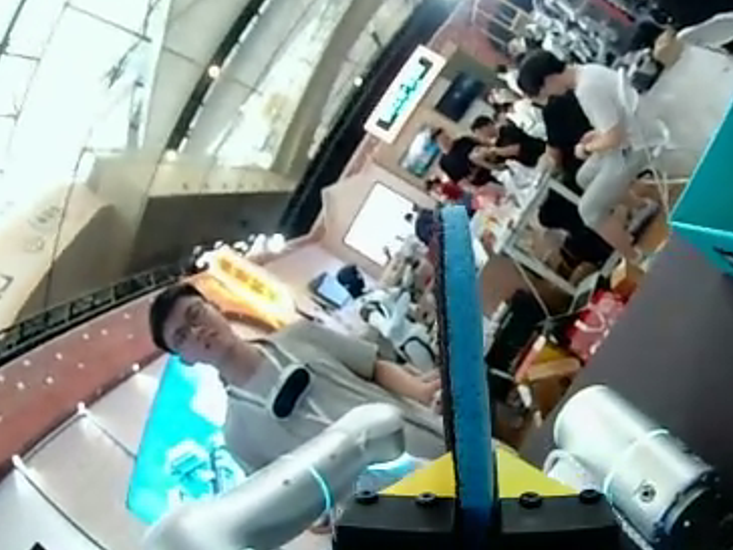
[INFO] distance from camera to pixel (367, 524): 0.08m
[INFO] camera-nearest of pixel (508, 3) and pixel (240, 244): pixel (508, 3)
[INFO] measured distance pixel (367, 524) to pixel (160, 61): 5.82m
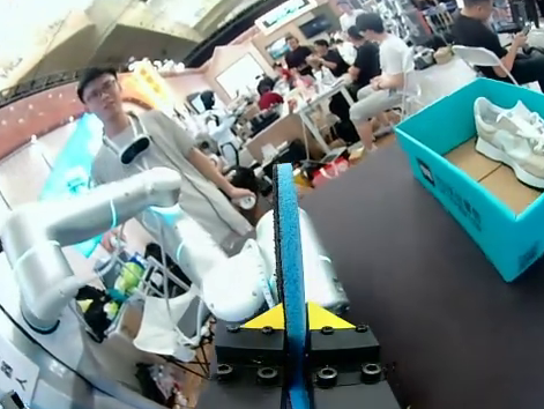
[INFO] distance from camera to pixel (487, 184): 0.33m
[INFO] camera-nearest of pixel (418, 131) and pixel (408, 24): pixel (418, 131)
[INFO] measured distance pixel (201, 356) to pixel (372, 84): 2.65m
